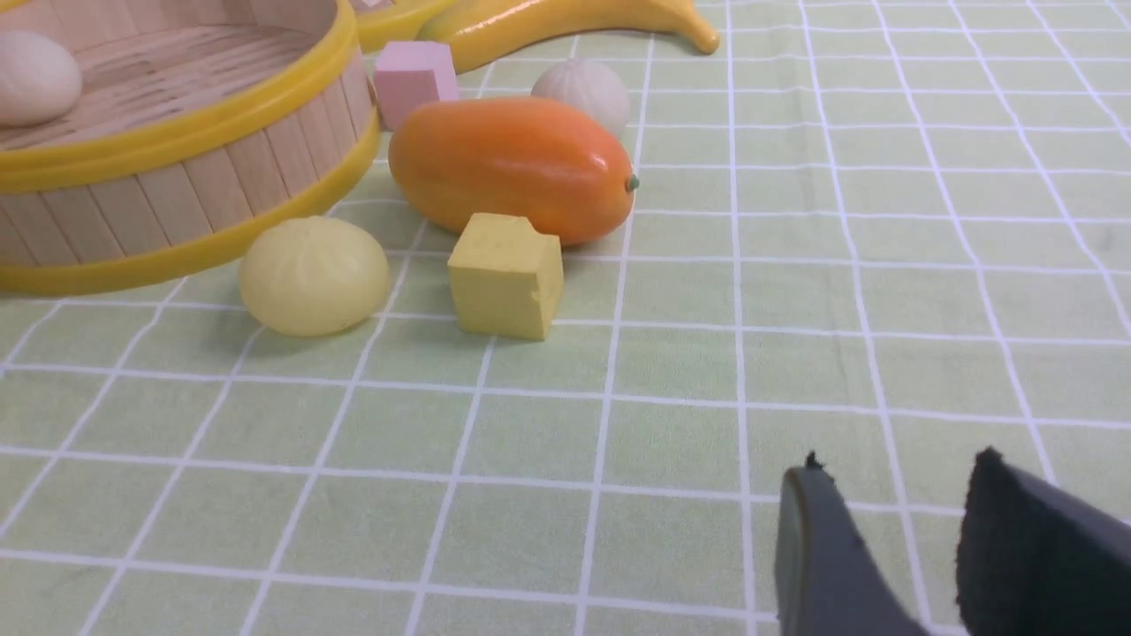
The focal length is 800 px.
Prompt: Tell me how wide the yellow bun is. Roughly is fine. Say it as you would aloud.
Response: two inches

Prompt: What's the camera depth reading for the yellow bun? Roughly is fine. Say it as you would aloud.
Response: twelve inches

